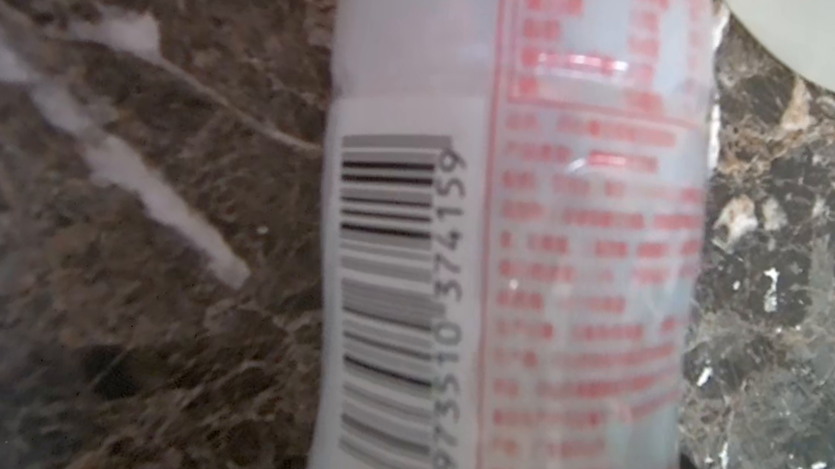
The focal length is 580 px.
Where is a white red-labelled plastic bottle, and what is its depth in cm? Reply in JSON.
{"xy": [470, 93], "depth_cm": 6.2}
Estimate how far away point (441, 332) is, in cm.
6.2
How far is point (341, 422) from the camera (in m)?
0.068
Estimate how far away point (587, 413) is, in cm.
6.2
